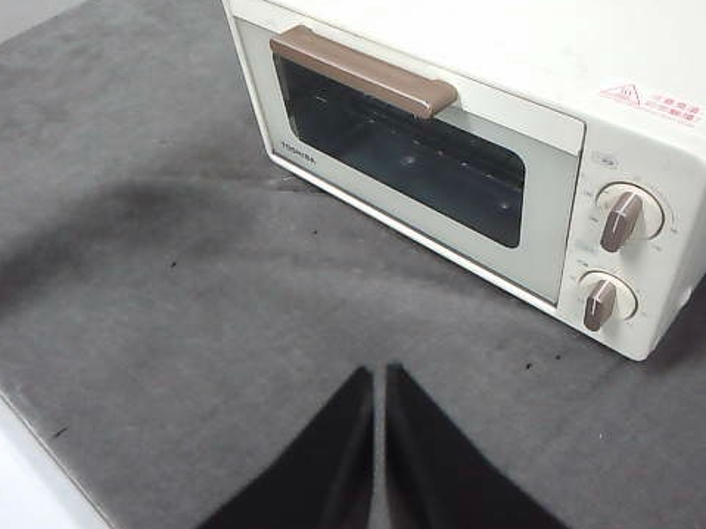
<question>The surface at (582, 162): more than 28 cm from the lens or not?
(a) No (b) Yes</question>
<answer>b</answer>
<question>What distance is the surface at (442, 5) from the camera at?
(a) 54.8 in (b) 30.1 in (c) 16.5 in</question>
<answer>c</answer>
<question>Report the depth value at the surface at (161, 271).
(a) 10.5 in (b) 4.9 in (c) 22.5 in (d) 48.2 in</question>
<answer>c</answer>
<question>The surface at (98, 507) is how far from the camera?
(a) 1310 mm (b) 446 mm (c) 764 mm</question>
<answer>b</answer>
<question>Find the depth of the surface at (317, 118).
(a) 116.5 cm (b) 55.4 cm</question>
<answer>b</answer>
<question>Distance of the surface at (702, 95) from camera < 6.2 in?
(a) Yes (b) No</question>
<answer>b</answer>
